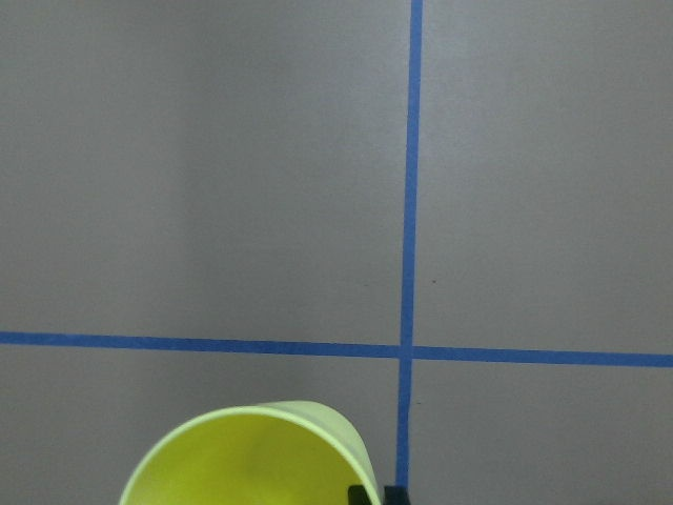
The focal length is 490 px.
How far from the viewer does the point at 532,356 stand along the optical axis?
1.258 ft

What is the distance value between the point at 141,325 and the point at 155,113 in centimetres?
18.2

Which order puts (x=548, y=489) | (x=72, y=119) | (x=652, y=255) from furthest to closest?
(x=72, y=119) > (x=652, y=255) > (x=548, y=489)

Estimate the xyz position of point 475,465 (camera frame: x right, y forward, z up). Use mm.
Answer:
(106, 371, -164)

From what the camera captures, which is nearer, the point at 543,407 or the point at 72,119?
the point at 543,407

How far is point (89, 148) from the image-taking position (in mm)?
416

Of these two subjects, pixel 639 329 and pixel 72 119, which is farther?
pixel 72 119

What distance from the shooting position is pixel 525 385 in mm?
380

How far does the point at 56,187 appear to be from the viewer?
411mm

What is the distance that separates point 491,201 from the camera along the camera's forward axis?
40.4 centimetres

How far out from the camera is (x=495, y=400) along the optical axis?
37.8 centimetres

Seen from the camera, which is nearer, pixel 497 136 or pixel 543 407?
pixel 543 407

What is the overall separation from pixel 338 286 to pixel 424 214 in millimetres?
94

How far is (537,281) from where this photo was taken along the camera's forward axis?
393 mm

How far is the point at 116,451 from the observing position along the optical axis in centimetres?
37.6

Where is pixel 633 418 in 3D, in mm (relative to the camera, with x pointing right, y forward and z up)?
(230, 375, -130)

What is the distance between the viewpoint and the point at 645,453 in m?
0.370

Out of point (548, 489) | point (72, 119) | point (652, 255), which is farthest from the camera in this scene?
point (72, 119)

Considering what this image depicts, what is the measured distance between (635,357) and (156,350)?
0.381 metres

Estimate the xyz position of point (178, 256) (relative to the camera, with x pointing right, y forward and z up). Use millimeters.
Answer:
(-131, 400, -4)

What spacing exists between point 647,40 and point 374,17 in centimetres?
24.1

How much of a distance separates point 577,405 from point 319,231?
0.245m

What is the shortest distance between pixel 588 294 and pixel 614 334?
0.037 metres
